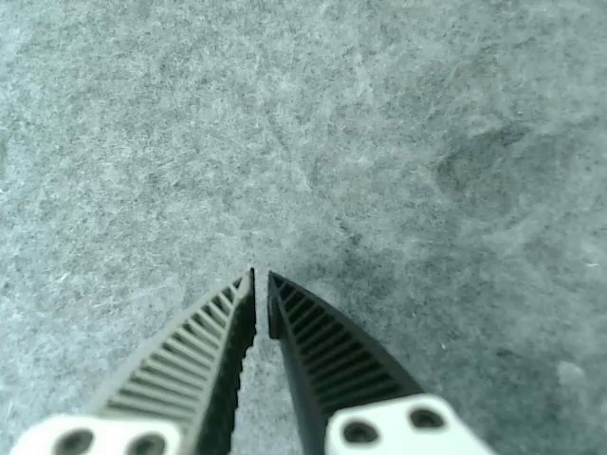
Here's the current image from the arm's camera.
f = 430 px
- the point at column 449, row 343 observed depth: 13.5 cm.
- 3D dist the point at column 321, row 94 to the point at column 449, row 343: 9.6 cm.
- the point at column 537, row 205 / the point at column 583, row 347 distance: 4.6 cm.
